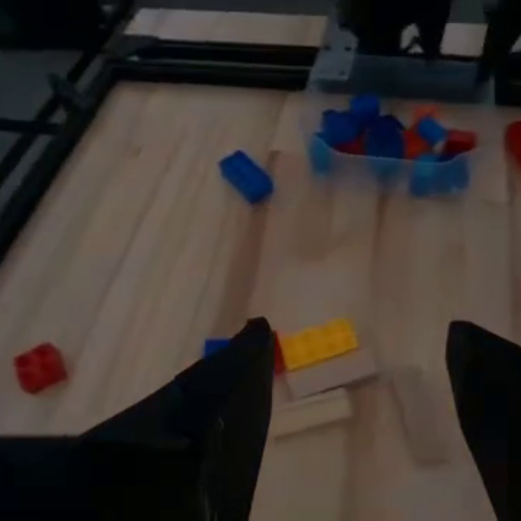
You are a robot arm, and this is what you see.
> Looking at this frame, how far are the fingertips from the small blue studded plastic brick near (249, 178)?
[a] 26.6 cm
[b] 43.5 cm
b
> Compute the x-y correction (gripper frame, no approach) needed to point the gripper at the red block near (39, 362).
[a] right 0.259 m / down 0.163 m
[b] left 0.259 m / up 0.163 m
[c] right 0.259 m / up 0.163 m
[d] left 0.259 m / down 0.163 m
d
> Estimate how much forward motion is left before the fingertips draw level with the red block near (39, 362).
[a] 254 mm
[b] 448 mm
a
